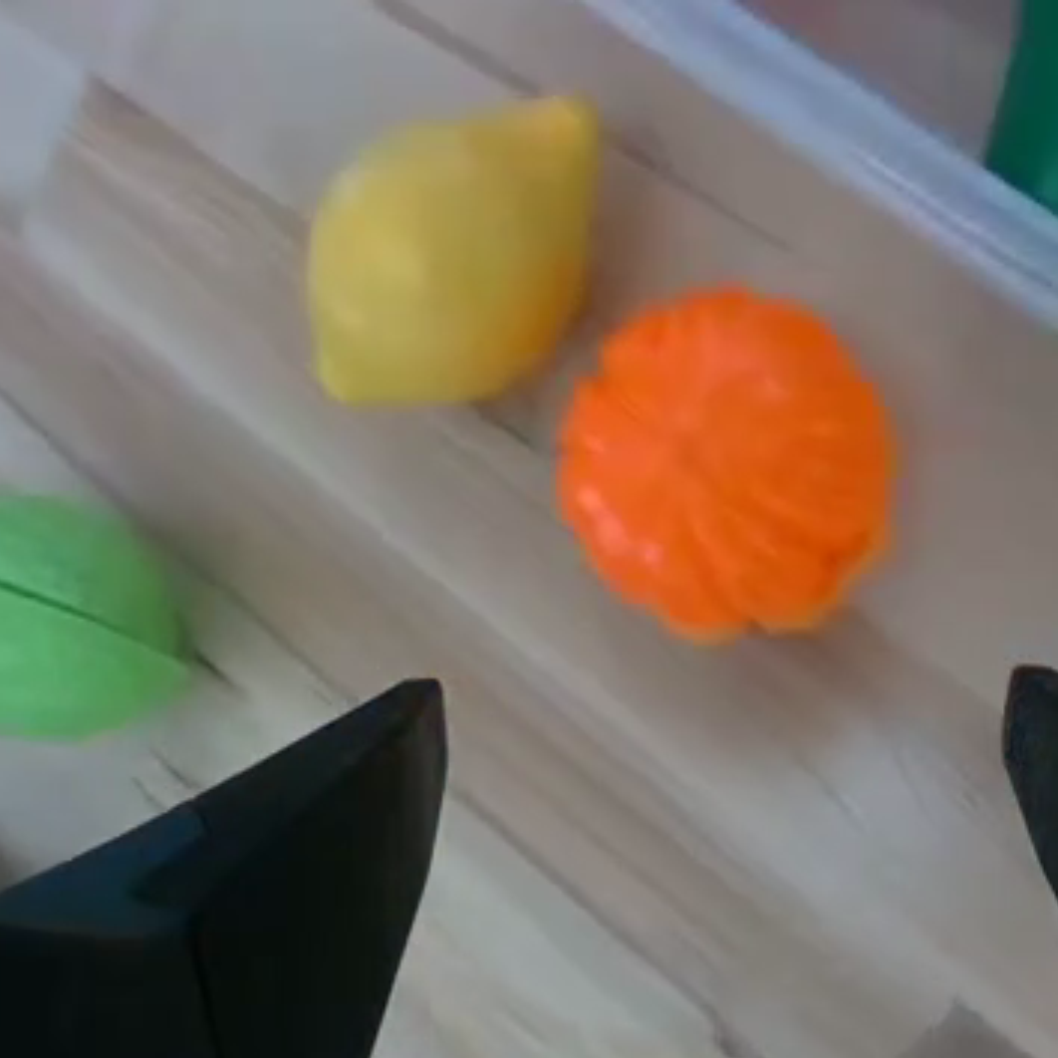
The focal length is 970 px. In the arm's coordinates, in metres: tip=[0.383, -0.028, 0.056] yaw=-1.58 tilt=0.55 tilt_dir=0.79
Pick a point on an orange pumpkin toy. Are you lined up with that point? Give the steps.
Orange pumpkin toy: at (724, 479)
Spot straight below the gripper: (835, 667)
Error right in the picture ≈ -0.007 m
Error up in the picture ≈ 0.029 m
Picture right, in the arm's axes = (cos(yaw), sin(yaw)) = (cos(-1.58), sin(-1.58)) = (-0.009, -1.000)
Picture up, in the arm's axes = (-sin(yaw), cos(yaw)) = (1.000, -0.009)
Move = error right × picture right + error up × picture up = -0.007 × (-0.009, -1.000) + 0.029 × (1.000, -0.009) = (0.029, 0.007) m
New position = tip + move = (0.383, -0.028) + (0.029, 0.007) = (0.412, -0.021) m
Length of the move = √(0.029² + 0.007²) = 0.030 m
Lined up (within 0.02 m)? 0.030 ≥ 0.02, so no
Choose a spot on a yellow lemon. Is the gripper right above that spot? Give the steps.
Yellow lemon: at (446, 273)
Spot straight below the gripper: (835, 667)
Error right in the picture ≈ -0.049 m
Error up in the picture ≈ 0.062 m
Picture right, in the arm's axes = (cos(yaw), sin(yaw)) = (cos(-1.58), sin(-1.58)) = (-0.009, -1.000)
Picture up, in the arm's axes = (-sin(yaw), cos(yaw)) = (1.000, -0.009)
Move = error right × picture right + error up × picture up = -0.049 × (-0.009, -1.000) + 0.062 × (1.000, -0.009) = (0.062, 0.048) m
New position = tip + move = (0.383, -0.028) + (0.062, 0.048) = (0.445, 0.020) m
Length of the move = √(0.062² + 0.048²) = 0.078 m
Lined up (within 0.02 m)? 0.078 ≥ 0.02, so no
